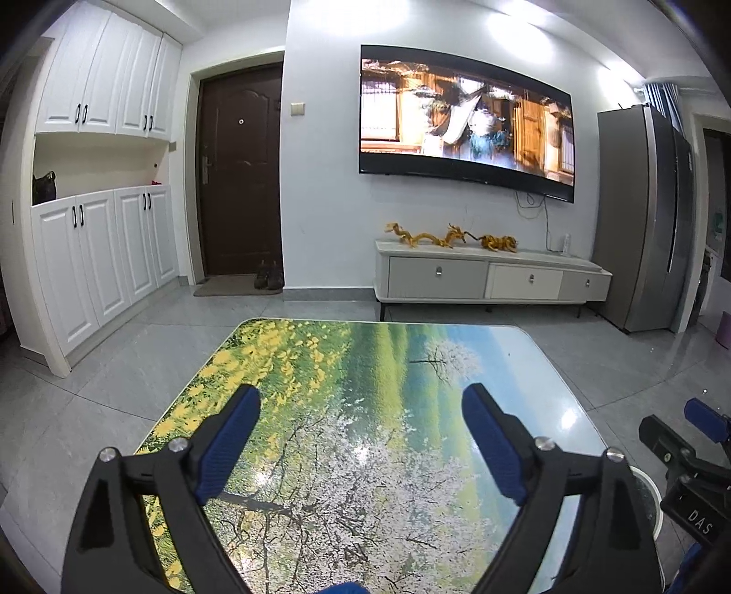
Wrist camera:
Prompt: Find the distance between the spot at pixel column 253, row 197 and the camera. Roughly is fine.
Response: Depth: 215 centimetres.

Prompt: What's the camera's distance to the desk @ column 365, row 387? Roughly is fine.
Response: That's 37 centimetres.

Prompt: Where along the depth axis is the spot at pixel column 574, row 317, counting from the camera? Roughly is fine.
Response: It's about 163 centimetres away.

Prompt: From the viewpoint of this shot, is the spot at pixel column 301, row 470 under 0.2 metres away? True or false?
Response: false

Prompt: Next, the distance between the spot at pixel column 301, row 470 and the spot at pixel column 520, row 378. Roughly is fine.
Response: Around 34 centimetres.

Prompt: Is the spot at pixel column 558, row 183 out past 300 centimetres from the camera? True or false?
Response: false

